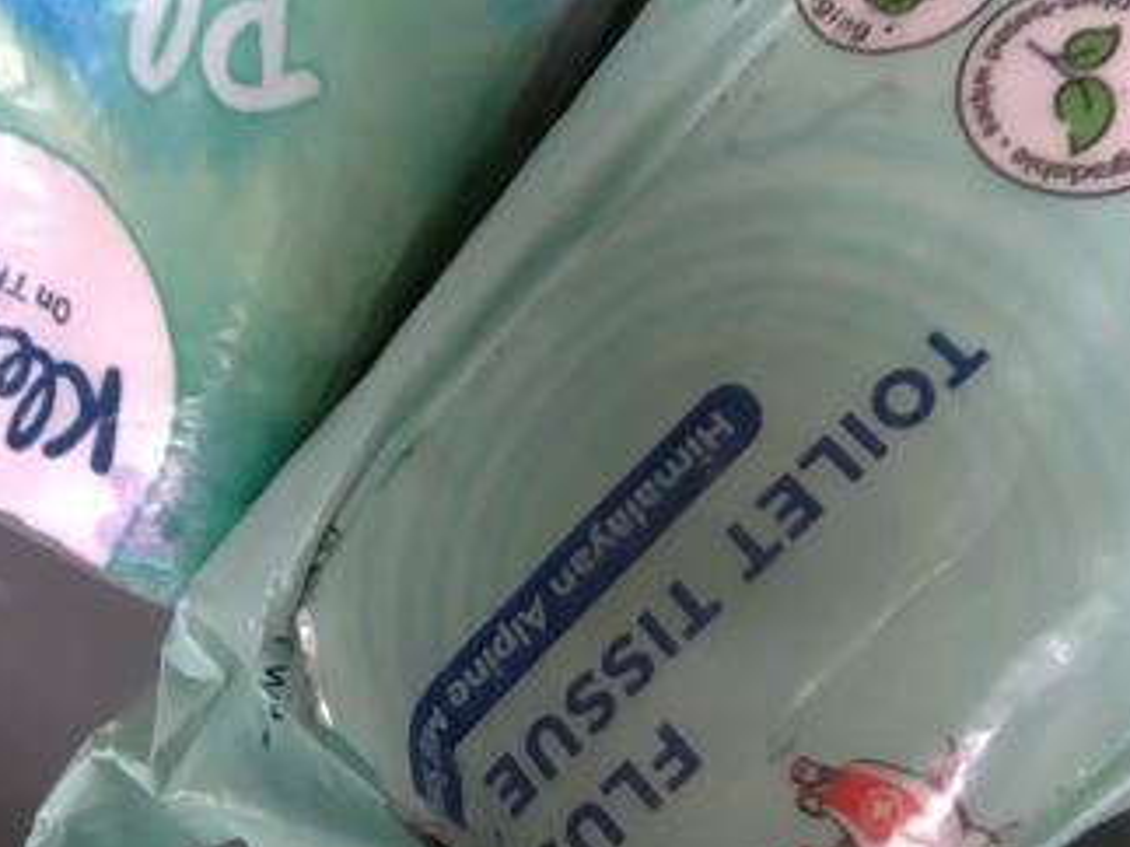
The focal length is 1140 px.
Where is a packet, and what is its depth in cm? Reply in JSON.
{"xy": [1093, 316], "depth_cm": 7.4}
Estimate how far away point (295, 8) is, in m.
0.080
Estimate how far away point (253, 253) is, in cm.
8.4
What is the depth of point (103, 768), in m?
0.097
